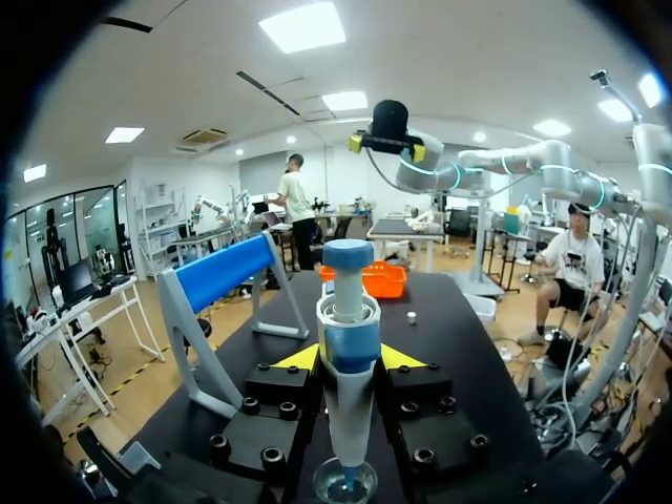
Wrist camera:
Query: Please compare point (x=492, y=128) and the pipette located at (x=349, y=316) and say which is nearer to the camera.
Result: The pipette located at (x=349, y=316)
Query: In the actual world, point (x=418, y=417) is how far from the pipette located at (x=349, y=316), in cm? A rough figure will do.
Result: 5 cm
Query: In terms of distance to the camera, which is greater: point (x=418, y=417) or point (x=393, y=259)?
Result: Point (x=393, y=259)
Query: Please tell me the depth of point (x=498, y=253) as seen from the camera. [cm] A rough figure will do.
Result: 394 cm
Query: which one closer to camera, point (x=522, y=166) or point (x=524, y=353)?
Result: Point (x=522, y=166)
